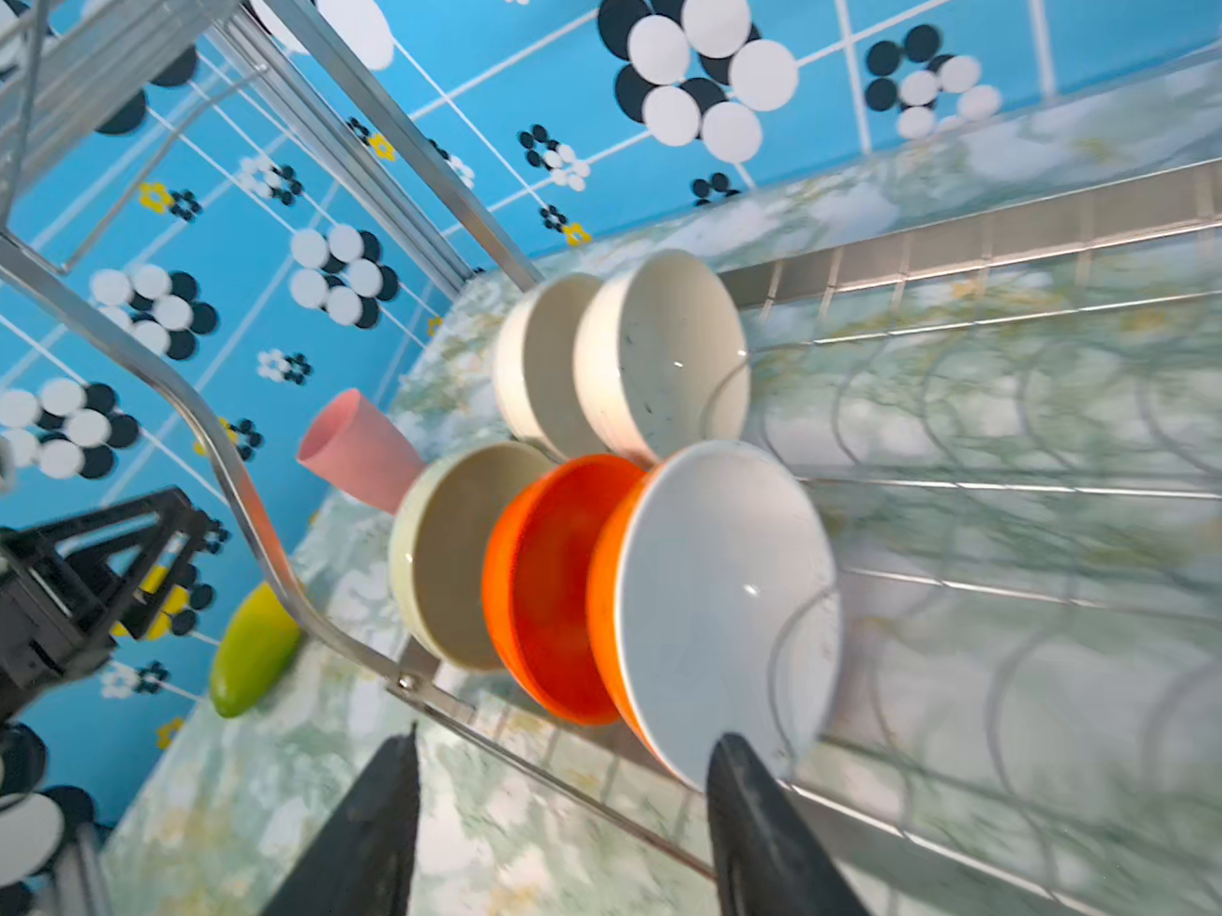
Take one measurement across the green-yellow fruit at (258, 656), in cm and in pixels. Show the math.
True span ~ 6.1 cm
Edges: (223, 639), (285, 670)
Span in pixels = sqrt((285 - 223)**2 + (670 - 639)**2) = 69 px
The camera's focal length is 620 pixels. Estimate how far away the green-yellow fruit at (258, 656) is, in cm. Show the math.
Distance = focal length * true span / span in pixels = 620 * 6.1 / 69 = 54.8 cm
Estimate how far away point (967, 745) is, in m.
0.23
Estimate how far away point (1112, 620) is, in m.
0.23
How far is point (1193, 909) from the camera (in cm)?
17.9
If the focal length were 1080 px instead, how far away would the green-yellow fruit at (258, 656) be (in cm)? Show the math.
Distance = focal length * true span / span in pixels = 1080 * 6.1 / 69 = 95.5 cm
